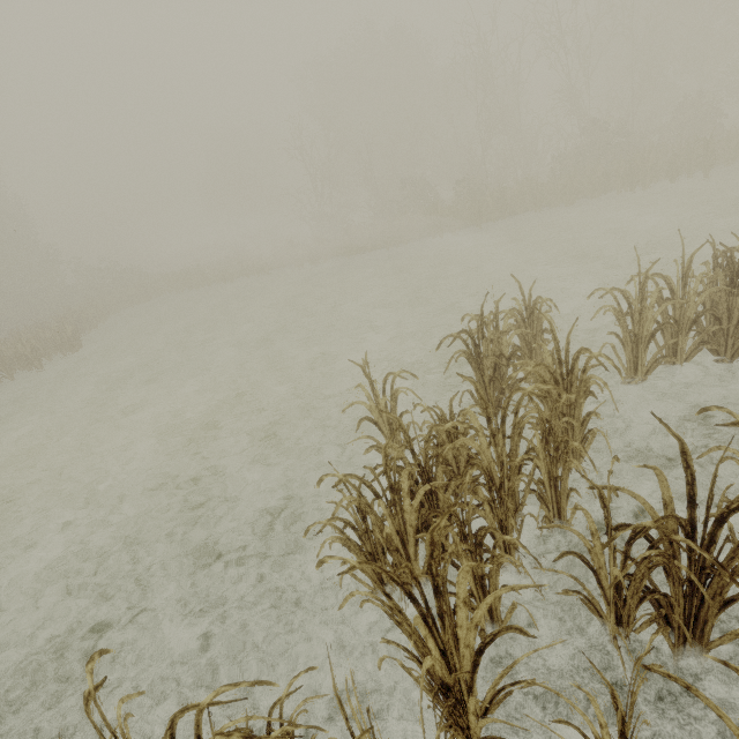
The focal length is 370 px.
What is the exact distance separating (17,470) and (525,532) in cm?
1117

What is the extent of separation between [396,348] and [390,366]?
99 centimetres

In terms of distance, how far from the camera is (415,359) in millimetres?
8359

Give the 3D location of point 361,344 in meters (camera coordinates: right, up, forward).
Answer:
(-0.21, 0.68, 10.11)

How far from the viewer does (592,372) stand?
6.05 meters

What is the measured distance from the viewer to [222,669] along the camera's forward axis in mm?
3434

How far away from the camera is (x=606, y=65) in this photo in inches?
1314

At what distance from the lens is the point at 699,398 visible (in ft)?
15.9

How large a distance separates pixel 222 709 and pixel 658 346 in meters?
6.55

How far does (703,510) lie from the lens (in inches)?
138

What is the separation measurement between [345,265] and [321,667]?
21.6m

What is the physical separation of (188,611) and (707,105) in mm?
34563

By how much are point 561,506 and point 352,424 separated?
3.84 metres

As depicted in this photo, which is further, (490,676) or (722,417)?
(722,417)

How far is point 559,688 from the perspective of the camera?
2.65 metres

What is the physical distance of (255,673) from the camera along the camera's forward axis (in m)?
3.31

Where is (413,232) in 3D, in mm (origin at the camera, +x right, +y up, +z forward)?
(2899, 8922, 24094)

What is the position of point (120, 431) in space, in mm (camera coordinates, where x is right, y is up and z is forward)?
(-6256, -1553, 9289)

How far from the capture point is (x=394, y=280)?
15812mm

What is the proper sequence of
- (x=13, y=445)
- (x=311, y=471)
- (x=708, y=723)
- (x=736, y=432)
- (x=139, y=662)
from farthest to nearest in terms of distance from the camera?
(x=13, y=445), (x=311, y=471), (x=736, y=432), (x=139, y=662), (x=708, y=723)

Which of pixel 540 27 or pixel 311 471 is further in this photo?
pixel 540 27

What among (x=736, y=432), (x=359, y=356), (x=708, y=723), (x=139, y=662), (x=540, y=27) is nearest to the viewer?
(x=708, y=723)
